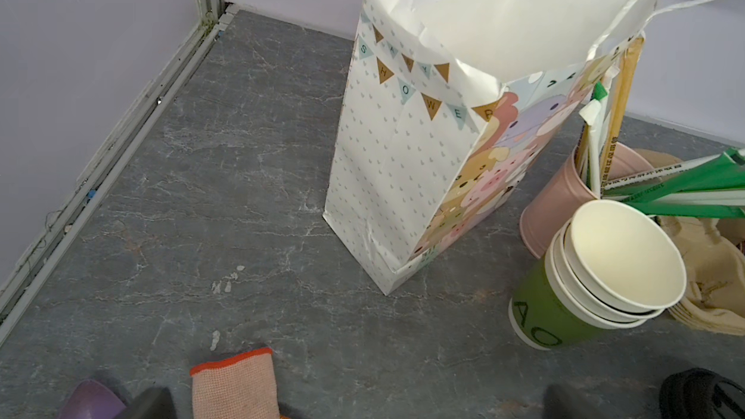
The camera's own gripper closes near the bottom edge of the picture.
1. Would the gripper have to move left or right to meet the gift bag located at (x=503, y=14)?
right
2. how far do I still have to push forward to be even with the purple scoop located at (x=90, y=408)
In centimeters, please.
14.3 centimeters
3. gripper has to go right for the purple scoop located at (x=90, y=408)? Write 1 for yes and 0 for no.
0
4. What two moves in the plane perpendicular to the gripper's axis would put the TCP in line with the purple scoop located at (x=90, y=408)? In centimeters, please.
20.1 centimeters left, 19.9 centimeters down
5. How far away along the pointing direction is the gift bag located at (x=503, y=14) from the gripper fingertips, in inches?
14.6 inches
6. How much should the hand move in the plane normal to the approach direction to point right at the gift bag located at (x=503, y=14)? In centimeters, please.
15.7 centimeters right, 4.8 centimeters up
